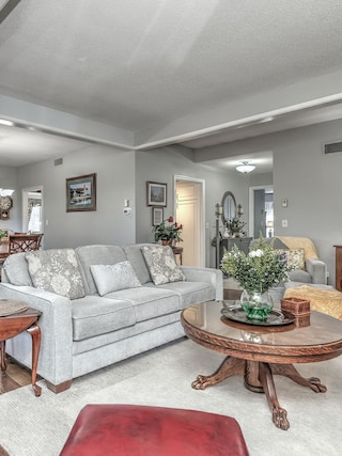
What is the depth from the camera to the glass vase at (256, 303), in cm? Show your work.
Edge pixels: (256, 290), (256, 321)
True span across the line of sight ≈ 19.9 cm
Span in pixels = 321 − 290 = 31 px
Focal length ≈ 340 px
Distance = focal length × true span / span in pixels = 340 × 19.9 / 31 = 218.3 cm
